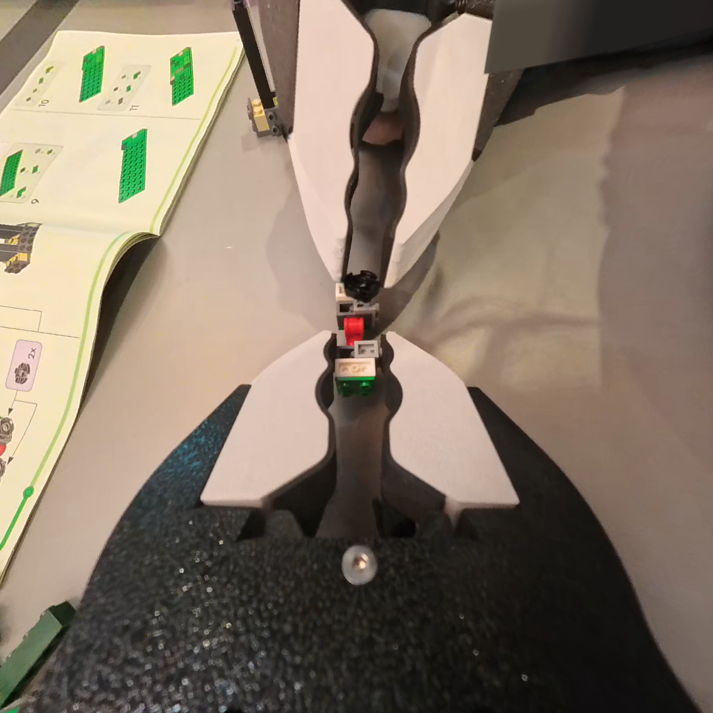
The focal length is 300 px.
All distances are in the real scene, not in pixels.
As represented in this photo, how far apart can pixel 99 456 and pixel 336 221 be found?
0.516 feet

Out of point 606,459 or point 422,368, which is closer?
point 422,368

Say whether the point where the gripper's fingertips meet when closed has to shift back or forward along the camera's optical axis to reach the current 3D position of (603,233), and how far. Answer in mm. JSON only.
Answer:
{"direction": "forward", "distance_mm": 23}

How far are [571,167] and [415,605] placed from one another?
240 mm

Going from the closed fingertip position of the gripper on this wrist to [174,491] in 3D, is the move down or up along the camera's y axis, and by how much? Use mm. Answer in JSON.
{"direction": "down", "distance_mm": 38}

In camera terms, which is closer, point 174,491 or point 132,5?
point 174,491

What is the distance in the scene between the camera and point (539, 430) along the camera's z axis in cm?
13.6

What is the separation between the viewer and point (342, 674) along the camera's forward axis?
3.9 centimetres

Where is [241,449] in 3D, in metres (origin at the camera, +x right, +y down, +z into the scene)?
(-0.028, 0.023, 0.074)

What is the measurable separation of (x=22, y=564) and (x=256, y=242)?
18.9cm

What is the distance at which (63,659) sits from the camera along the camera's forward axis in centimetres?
4.3

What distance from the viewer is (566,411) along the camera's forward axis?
0.138 metres

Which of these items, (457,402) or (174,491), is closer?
(174,491)

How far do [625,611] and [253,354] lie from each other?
15.2 cm

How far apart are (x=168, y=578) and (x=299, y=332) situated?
0.394ft

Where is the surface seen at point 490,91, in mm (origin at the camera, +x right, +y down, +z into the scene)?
(47, -93, 105)

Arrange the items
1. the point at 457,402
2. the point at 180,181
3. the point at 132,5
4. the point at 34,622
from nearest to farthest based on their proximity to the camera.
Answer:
the point at 457,402
the point at 34,622
the point at 180,181
the point at 132,5

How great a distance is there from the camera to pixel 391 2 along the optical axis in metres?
0.107

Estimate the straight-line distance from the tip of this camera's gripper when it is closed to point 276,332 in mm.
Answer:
46

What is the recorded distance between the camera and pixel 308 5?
99 mm

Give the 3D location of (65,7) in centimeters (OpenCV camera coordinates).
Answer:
(-27.9, -33.4, 28.7)

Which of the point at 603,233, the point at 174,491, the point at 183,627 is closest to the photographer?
the point at 183,627

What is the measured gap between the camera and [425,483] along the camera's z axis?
66 mm

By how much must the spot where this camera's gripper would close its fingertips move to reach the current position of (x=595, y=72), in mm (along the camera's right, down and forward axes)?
(167, -189, 65)

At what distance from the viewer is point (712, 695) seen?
103 mm

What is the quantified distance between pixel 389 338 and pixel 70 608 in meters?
0.172

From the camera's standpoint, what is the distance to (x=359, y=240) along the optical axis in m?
0.177
